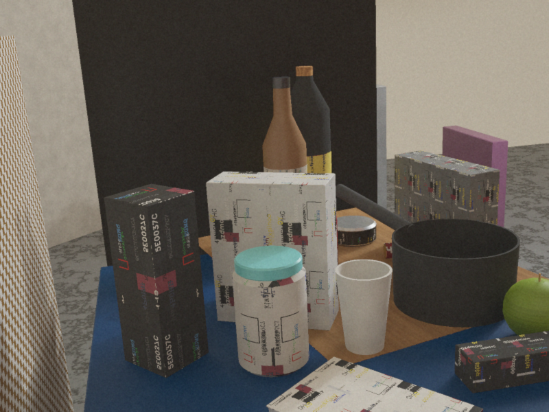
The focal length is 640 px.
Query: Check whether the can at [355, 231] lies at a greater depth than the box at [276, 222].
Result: yes
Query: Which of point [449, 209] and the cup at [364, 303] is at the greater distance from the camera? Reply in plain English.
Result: Between point [449, 209] and the cup at [364, 303], the more distant from the lens is point [449, 209].
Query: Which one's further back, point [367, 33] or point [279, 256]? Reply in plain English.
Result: Between point [367, 33] and point [279, 256], the object deeper in the scene is point [367, 33].
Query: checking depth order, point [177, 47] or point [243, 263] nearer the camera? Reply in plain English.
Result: Of point [177, 47] and point [243, 263], the shallower in depth is point [243, 263].
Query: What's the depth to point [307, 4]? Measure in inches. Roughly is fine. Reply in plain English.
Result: By my estimate, point [307, 4] is 54 in from the camera.
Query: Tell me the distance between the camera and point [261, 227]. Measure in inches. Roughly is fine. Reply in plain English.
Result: In this image, the depth of point [261, 227] is roughly 33 in.
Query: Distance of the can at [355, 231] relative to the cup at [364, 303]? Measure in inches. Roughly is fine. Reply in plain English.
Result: The direct distance between the cup at [364, 303] and the can at [355, 231] works out to 15 in.
